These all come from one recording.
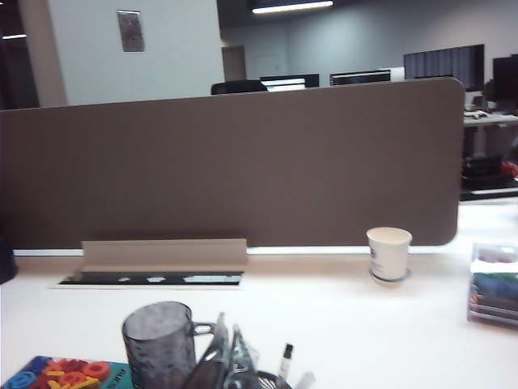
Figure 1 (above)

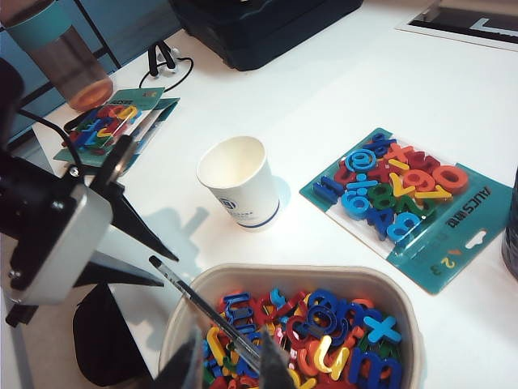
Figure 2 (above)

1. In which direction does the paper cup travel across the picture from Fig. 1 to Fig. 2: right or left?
Left.
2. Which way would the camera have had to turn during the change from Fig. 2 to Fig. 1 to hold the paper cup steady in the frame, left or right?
Right.
